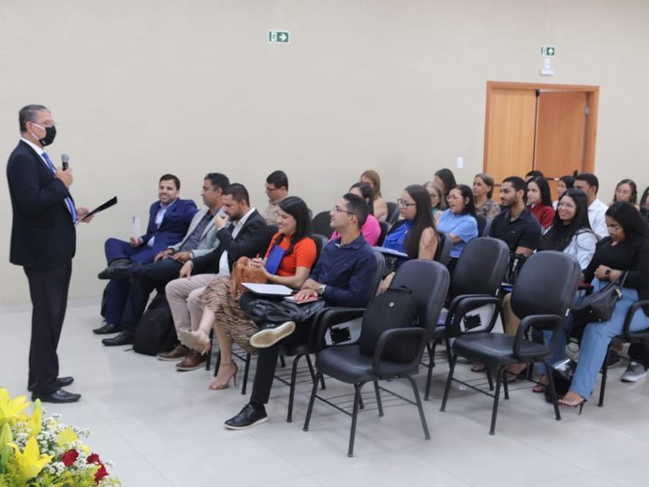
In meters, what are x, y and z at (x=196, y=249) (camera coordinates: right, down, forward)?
(-0.94, 0.04, 5.48)

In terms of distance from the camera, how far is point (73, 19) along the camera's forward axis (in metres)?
6.47

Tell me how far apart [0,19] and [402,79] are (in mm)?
4025

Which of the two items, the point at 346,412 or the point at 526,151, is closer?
the point at 346,412

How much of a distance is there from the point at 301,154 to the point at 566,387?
409 centimetres

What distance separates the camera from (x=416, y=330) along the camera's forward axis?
3.59 metres

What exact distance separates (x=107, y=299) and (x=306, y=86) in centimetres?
306

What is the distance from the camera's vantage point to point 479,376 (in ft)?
15.7

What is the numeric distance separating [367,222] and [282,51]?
9.16 ft

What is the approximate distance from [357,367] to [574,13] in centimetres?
704

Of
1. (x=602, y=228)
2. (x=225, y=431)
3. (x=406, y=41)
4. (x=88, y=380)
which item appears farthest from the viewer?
(x=406, y=41)

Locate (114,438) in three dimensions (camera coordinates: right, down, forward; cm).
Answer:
(-104, 96, 369)

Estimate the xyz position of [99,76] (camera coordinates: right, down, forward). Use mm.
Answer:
(-1994, -1483, 6631)

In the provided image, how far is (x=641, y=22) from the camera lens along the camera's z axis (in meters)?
9.46

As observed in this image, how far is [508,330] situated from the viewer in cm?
476

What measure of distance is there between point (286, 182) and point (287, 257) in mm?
1903

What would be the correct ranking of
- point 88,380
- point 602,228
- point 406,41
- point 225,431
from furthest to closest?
point 406,41, point 602,228, point 88,380, point 225,431

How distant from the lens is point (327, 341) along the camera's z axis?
394 cm

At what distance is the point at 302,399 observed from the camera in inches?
170

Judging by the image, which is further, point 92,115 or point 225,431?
point 92,115

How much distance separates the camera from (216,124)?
23.5 ft

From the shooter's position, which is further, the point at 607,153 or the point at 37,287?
the point at 607,153

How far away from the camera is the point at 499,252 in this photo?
14.6 ft
